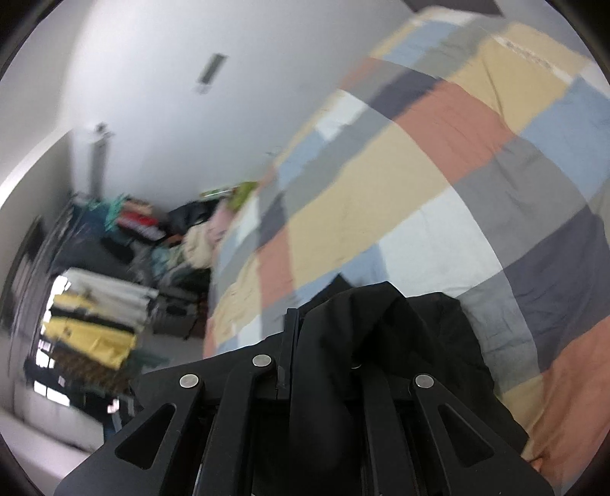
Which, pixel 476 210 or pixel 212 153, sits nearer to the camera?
pixel 476 210

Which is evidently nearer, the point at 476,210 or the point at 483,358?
the point at 483,358

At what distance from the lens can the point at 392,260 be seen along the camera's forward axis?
14.60 inches

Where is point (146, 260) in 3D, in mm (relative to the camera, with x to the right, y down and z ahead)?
(-1470, 43, 1859)

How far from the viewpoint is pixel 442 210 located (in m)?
0.31

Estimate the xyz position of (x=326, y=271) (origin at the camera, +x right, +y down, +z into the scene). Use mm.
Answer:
(52, 35, 500)

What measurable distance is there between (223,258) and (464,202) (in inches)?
41.96

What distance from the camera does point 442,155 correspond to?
12.80 inches

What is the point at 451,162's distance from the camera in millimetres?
309

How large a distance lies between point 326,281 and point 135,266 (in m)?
2.04

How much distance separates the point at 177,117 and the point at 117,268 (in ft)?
3.95

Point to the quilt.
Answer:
[439,172]

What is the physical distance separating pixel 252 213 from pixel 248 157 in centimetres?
104.7

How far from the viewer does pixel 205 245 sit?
1.88 metres

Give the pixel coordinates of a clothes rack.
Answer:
(92, 324)

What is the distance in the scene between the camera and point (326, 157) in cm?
62.9

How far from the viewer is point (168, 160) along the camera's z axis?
164.1 centimetres

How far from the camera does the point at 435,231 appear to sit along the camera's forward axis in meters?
0.32

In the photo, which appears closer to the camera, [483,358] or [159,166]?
[483,358]
